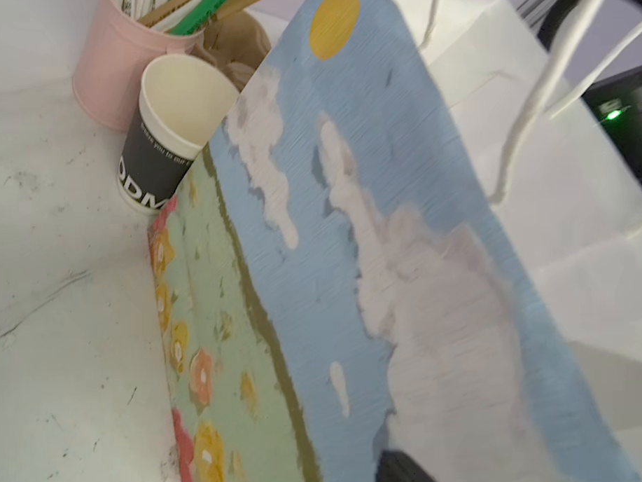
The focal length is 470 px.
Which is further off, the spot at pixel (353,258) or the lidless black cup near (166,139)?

lidless black cup near (166,139)

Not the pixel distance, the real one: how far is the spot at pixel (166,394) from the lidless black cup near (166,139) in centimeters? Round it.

18

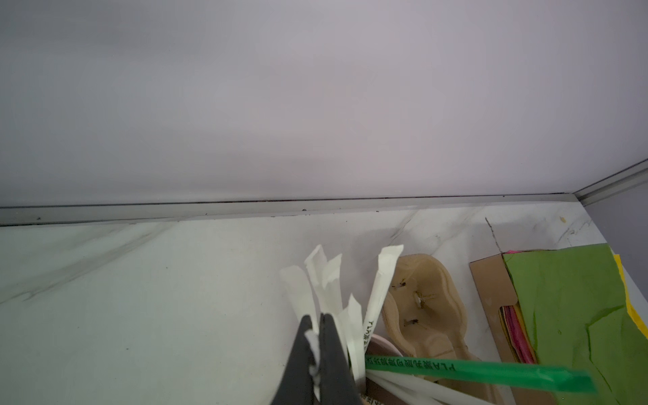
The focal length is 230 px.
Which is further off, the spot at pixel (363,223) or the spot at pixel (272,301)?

spot at pixel (363,223)

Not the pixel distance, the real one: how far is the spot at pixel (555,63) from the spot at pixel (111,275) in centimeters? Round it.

52

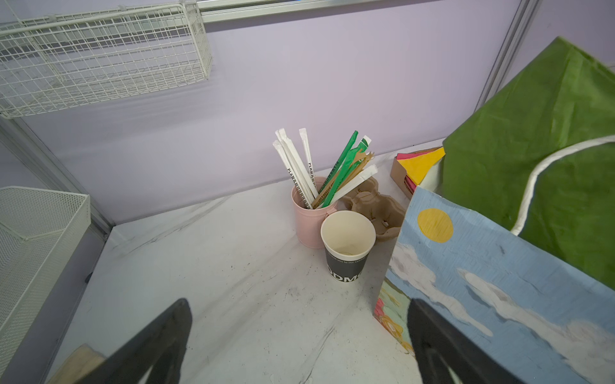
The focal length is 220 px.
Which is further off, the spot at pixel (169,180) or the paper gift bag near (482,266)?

spot at pixel (169,180)

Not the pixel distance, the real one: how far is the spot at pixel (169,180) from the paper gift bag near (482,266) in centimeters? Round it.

65

